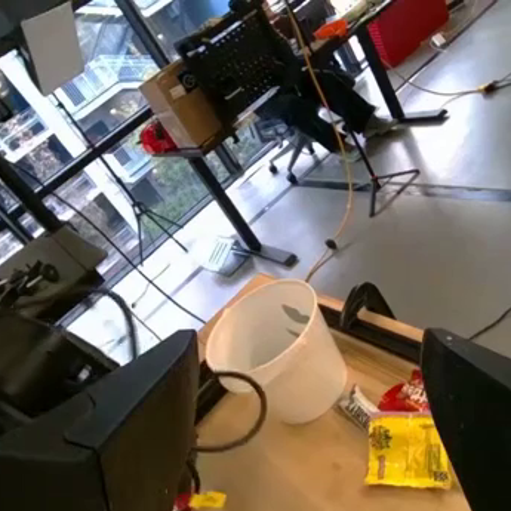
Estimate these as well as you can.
Distance between end-effector fingertips and the yellow Sour Patch bag at (408, 464)?
Answer: 39.3 cm
